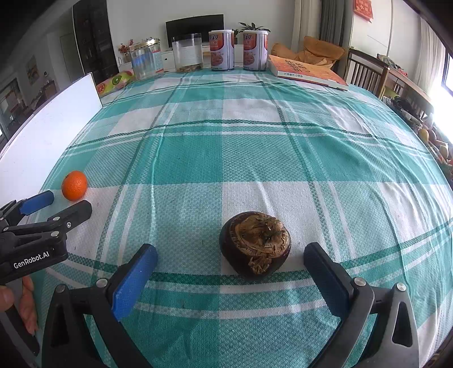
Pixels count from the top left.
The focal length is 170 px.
Input: For an observer way out past the orange book and the dark brown fruit near 255,242, facing the camera, which would be the foreground object, the dark brown fruit near 255,242 or the orange book?
1) the dark brown fruit
2) the orange book
Output: 2
Input: If a waterline drawn on the image rose steadily from its bottom edge, which of the orange book or the dark brown fruit near 255,242 would it reach first?
1) the orange book
2) the dark brown fruit
Output: 2
